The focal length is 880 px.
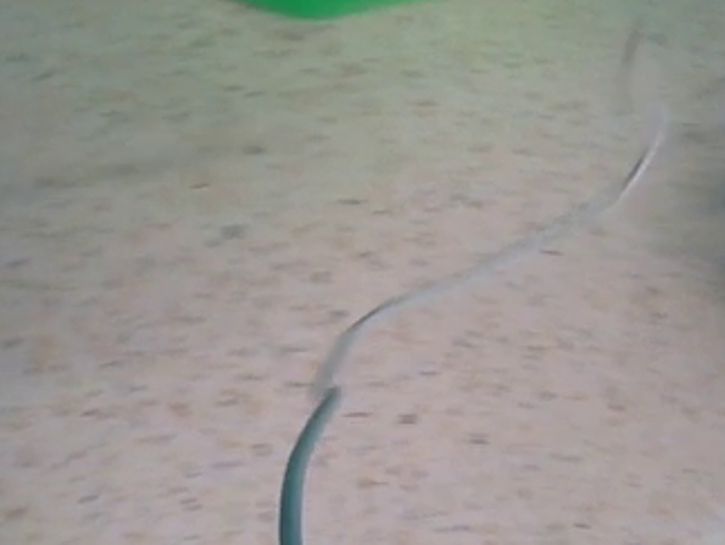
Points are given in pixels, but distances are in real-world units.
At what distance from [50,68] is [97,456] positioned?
0.105m

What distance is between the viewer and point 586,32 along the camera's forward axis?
322mm

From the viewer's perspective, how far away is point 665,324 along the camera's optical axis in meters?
0.307

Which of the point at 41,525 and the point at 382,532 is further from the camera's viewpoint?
the point at 382,532

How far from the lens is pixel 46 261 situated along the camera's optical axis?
8.66 inches

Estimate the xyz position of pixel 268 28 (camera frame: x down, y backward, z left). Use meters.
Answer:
(-0.074, -0.264, 0.029)

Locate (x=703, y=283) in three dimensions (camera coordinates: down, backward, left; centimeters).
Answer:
(0.4, -31.9, -12.0)

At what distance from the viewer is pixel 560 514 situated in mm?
271

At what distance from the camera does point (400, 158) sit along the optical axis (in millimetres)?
275

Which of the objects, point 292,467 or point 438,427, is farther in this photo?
point 438,427

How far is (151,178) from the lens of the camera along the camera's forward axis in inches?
9.36

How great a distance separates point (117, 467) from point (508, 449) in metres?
0.118

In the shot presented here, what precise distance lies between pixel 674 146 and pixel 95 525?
240 mm

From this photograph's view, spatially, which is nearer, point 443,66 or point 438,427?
point 438,427

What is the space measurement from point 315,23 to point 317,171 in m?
0.049

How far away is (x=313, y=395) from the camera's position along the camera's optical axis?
0.802 feet

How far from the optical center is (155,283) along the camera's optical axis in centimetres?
23.2

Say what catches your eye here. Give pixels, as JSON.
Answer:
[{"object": "pale strand", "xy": [292, 514]}]
